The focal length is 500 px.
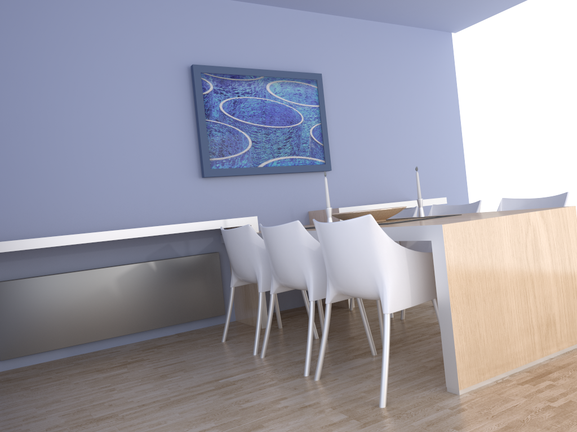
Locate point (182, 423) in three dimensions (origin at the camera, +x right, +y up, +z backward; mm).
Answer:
(-442, -870, -2093)

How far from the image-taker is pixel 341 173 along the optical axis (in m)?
4.76

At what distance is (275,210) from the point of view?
14.3 ft

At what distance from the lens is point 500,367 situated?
2.23 m

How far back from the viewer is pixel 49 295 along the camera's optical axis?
3.35 meters

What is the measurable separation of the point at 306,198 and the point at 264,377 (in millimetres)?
2206

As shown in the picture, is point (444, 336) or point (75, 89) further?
point (75, 89)

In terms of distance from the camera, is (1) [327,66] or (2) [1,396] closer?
(2) [1,396]

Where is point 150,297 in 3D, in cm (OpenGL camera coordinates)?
(-102, -60, -369)

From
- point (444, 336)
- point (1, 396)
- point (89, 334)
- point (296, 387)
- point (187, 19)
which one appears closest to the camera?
point (444, 336)

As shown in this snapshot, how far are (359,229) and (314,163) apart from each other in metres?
2.44

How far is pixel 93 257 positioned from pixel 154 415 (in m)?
1.69

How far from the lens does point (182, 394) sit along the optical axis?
8.06 feet

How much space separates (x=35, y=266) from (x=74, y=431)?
1.60 meters

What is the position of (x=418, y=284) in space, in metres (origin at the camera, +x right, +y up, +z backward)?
(0.58, -0.30, -2.21)

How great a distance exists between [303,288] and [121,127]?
1.97 m

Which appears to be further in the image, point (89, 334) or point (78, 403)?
point (89, 334)

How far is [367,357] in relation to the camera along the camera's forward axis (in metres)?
2.74

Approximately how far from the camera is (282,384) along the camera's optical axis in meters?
2.45

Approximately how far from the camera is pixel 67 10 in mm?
3575

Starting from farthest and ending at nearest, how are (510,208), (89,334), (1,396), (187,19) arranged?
(187,19)
(89,334)
(510,208)
(1,396)

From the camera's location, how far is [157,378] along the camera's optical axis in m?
2.76

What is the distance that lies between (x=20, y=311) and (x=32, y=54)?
175 centimetres
